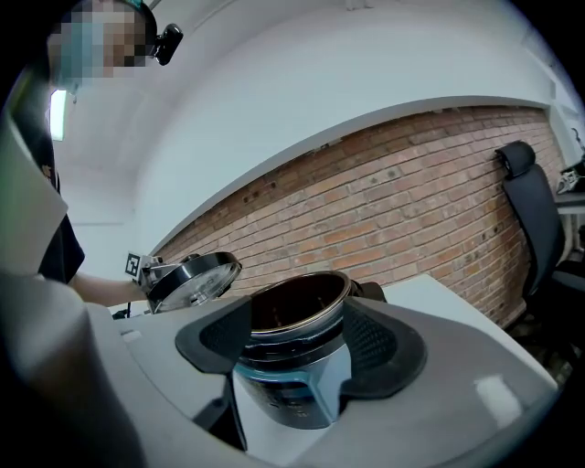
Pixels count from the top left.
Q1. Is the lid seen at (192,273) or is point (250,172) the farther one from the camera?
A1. It's point (250,172).

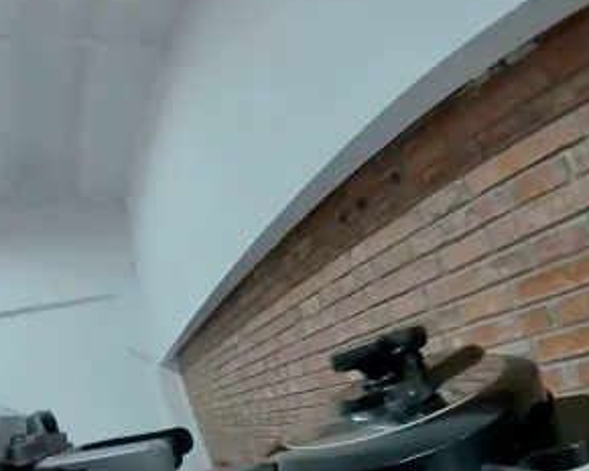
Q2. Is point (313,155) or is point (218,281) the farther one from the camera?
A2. It's point (218,281).

